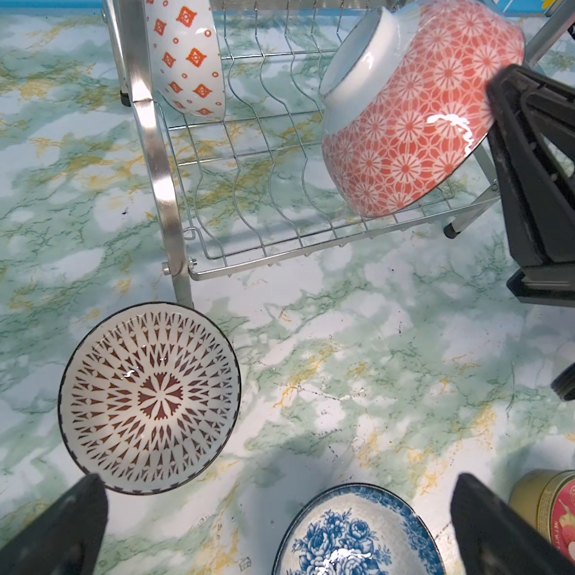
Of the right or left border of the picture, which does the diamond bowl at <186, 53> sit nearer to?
left
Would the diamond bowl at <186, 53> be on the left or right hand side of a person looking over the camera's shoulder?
left
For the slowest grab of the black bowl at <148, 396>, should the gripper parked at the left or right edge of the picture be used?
right
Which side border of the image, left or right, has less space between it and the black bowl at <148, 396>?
left
